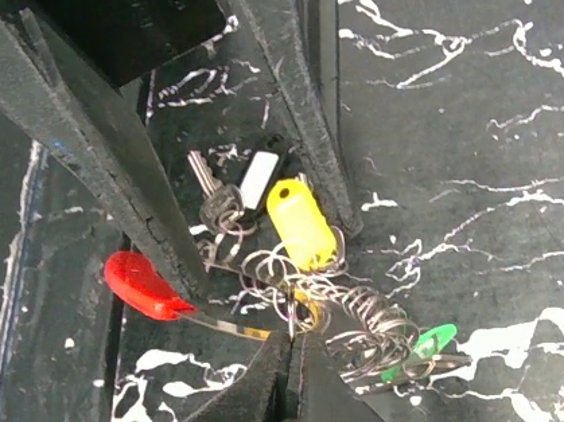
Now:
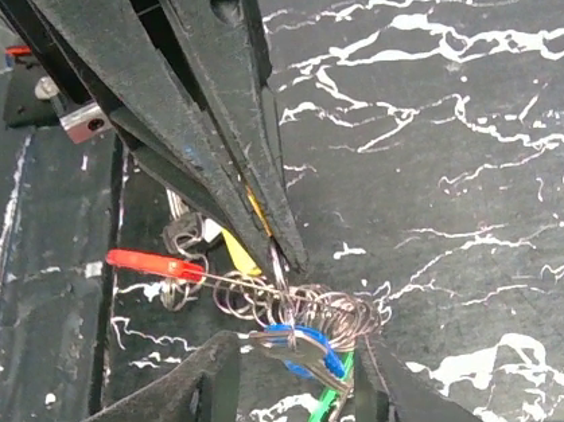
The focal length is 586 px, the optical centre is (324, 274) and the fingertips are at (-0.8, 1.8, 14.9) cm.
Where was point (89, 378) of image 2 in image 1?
[107, 325]
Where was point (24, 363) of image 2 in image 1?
[47, 305]
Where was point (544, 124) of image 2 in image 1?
out of view
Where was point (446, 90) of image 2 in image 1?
[505, 15]
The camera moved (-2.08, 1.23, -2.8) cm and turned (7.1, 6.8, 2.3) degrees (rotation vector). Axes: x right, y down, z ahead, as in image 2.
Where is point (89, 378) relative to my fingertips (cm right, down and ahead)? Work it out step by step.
Same point in image 1: (107, 325)
Lens distortion: small
Without the rotation = (107, 325) rotated by (-7.1, -6.8, -2.3) degrees = (22, 415)
Disparity in x = 22 − 89 = -67 px
Pixels from centre = 22 − 324 = -302 px
Depth = (focal length × move right − pixels from centre × move ahead) ÷ disparity = (586 × (-2.08) − (-302) × (-2.8)) ÷ (-67) = (-1218.88 − 845.6) ÷ (-67) = -2064.48 ÷ (-67) = 30.8 cm
Right of the camera = (x − centre x) × depth ÷ focal length = (89 − 324) × 30.8 ÷ 586 = -12.4 cm
Down from the camera = (y − centre y) × depth ÷ focal length = (378 − 274) × 30.8 ÷ 586 = 5.5 cm
From the fingertips = (right, down, depth) − fingertips = (-12.4, 5.5, 30.8) − (-0.8, 1.8, 14.9) = (-11.6, 3.7, 15.9) cm
Between the fingers? no
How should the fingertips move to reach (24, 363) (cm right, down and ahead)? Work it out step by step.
Same point in image 1: (47, 305)
Lens distortion: small
Without the rotation = (47, 305) rotated by (-7.1, -6.8, -2.3) degrees = (-46, 397)
Disparity in x = -46 − 24 = -70 px
Pixels from centre = -46 − 324 = -370 px
Depth = (focal length × move right − pixels from centre × move ahead) ÷ disparity = (586 × (-2.08) − (-370) × (-2.8)) ÷ (-70) = (-1218.88 − 1036) ÷ (-70) = -2254.88 ÷ (-70) = 32.2 cm
Right of the camera ≈ -16.6 cm
Down from the camera ≈ 4.9 cm
From the fingertips = (right, down, depth) − fingertips = (-16.6, 4.9, 32.2) − (-0.8, 1.8, 14.9) = (-15.8, 3.1, 17.3) cm
Between the fingers? no
